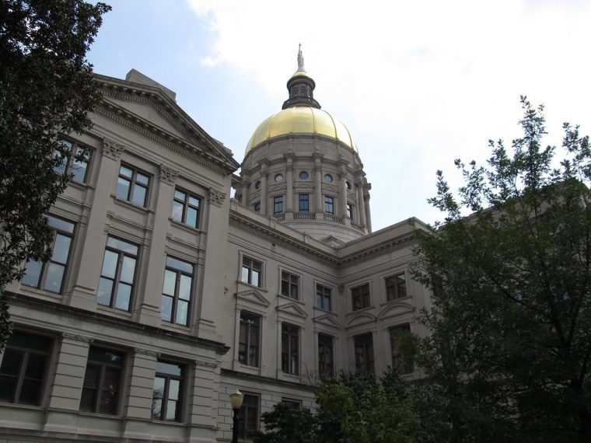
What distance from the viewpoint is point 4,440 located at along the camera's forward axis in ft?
60.1

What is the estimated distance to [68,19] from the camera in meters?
14.0

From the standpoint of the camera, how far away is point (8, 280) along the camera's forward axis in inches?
481

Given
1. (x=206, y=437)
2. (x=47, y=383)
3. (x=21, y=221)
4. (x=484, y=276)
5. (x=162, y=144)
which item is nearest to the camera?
(x=21, y=221)

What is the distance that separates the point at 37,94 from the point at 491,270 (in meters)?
12.9

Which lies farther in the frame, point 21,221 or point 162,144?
point 162,144

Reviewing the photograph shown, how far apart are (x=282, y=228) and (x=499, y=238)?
2351 cm

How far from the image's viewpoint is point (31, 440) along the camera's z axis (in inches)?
741

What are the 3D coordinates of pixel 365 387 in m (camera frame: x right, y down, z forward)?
(2.98, 7.10, 23.22)

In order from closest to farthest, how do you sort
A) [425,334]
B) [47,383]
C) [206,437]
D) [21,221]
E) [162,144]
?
[21,221] < [47,383] < [206,437] < [162,144] < [425,334]

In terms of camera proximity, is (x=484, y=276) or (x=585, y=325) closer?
(x=585, y=325)

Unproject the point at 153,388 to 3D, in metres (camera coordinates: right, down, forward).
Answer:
(-6.08, 7.14, 23.23)

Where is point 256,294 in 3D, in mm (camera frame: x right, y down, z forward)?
(-2472, 4626, 34156)

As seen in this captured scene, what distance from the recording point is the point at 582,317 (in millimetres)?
13719

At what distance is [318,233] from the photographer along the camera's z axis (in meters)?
54.8

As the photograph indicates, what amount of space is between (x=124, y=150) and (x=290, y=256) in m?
15.4

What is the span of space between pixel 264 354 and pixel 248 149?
37.5 meters

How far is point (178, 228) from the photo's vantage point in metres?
27.4

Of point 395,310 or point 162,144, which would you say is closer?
point 162,144

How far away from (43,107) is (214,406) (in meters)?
16.5

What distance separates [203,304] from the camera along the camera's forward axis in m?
26.6

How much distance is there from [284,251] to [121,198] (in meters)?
14.7

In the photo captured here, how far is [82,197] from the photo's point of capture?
24.0 m
